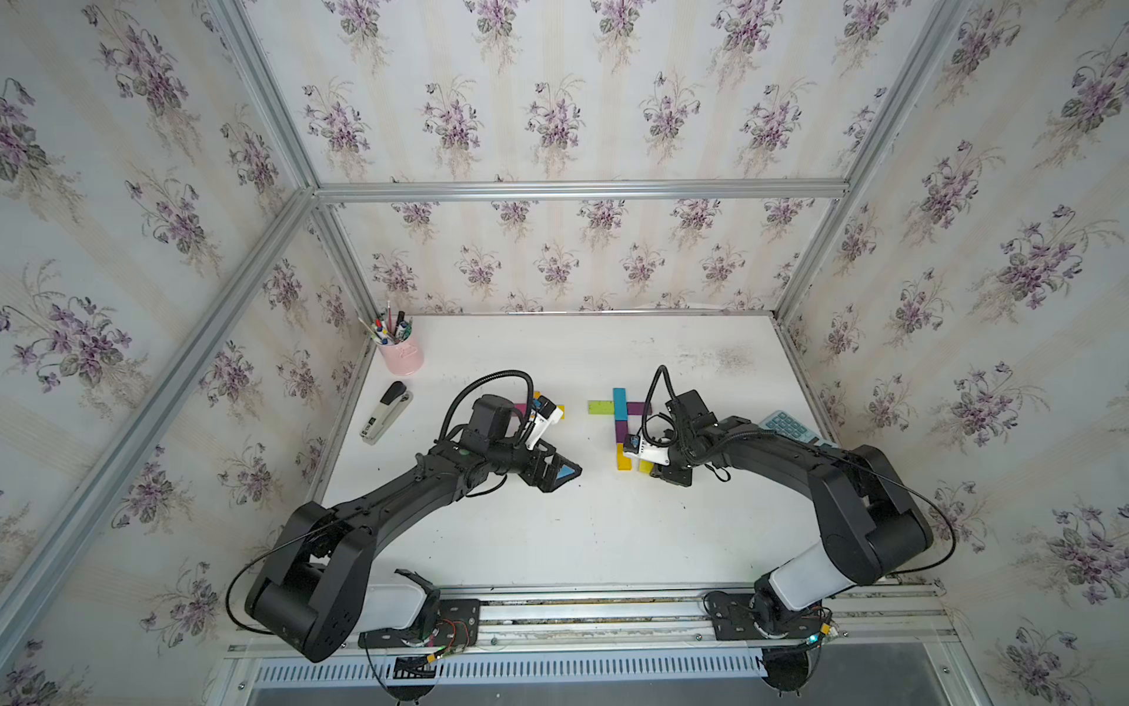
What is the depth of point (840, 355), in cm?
105.7
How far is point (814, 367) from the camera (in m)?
1.159
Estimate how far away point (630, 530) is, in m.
0.860
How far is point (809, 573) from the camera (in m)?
0.573
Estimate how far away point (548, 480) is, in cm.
72.4
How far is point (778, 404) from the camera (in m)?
1.052
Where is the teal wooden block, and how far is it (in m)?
(619, 395), 1.057 m
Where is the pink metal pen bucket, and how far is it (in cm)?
(406, 357), 104.7 cm
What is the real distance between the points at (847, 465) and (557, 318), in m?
0.866
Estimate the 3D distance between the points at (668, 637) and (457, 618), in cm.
36.6
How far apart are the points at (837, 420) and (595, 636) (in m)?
0.763
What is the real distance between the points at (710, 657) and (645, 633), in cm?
11.0
